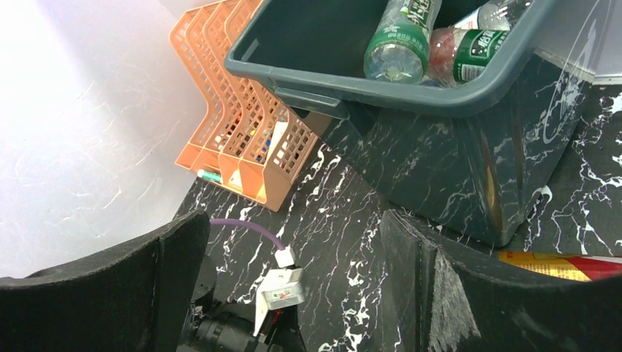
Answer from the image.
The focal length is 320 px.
Estimate the bottle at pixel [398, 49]'s position minus the fingertip point, component-wise along the camera axes x right, y up, z backward, in cm. -> (9.3, 14.3, -15.9)
